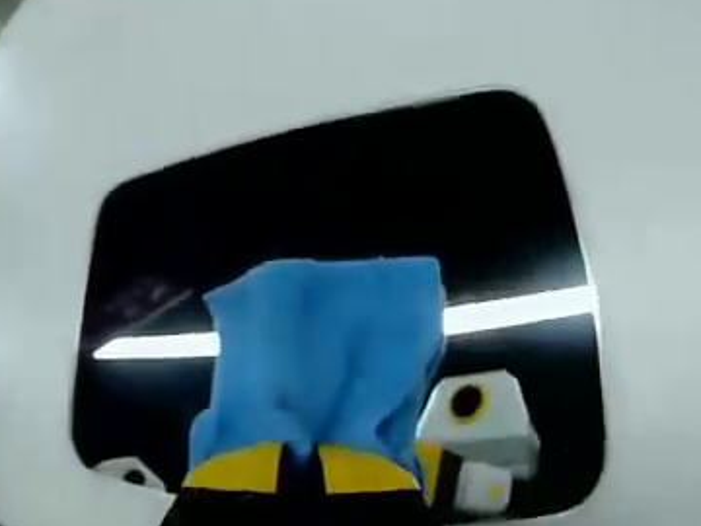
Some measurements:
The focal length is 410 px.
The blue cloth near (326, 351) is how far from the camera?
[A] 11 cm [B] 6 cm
A
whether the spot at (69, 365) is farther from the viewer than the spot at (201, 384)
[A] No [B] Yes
B
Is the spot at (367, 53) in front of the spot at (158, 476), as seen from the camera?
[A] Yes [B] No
B
